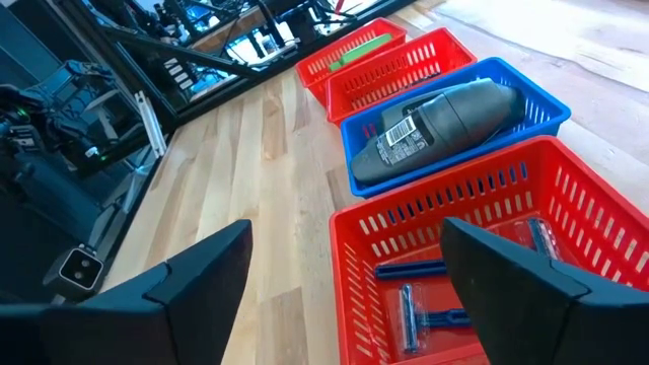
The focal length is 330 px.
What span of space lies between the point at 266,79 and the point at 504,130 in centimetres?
56.9

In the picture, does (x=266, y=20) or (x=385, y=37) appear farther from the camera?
(x=266, y=20)

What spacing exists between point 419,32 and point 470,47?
0.126 m

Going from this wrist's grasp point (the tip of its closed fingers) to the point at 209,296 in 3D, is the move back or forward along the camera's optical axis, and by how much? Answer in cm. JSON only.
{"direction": "back", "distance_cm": 3.6}

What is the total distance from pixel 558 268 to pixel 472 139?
0.524 feet

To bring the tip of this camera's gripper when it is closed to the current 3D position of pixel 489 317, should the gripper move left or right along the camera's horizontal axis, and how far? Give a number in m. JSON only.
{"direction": "right", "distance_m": 0.031}

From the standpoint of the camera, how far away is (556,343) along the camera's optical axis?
62mm

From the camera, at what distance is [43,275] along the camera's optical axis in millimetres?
2133

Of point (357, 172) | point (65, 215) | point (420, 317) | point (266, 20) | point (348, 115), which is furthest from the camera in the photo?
point (65, 215)

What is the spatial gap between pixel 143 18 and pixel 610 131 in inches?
31.91

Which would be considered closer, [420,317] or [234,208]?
[420,317]

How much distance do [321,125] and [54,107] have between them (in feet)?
2.073

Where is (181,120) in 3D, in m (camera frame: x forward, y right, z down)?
(0.743, -0.326, -0.142)

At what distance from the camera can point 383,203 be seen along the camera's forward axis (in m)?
0.225

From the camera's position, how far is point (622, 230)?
16.2 cm

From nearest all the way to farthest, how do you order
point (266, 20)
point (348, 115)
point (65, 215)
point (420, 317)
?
1. point (420, 317)
2. point (348, 115)
3. point (266, 20)
4. point (65, 215)

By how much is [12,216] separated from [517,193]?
286.8cm

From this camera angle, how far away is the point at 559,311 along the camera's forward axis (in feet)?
0.201

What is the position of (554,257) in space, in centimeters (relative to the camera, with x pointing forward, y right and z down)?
(19.6, 13.8, 4.5)

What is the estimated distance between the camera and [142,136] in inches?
30.30

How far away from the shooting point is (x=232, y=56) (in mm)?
745

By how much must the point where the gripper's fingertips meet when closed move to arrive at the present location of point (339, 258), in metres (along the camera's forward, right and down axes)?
(0.094, -0.002, 0.028)

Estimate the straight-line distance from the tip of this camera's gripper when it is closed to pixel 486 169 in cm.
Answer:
14.1

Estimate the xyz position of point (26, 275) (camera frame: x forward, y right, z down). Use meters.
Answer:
(2.055, -1.880, 0.583)

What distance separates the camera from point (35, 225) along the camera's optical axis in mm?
2210

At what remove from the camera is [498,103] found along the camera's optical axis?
21.7cm

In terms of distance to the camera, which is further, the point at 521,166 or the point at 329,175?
the point at 329,175
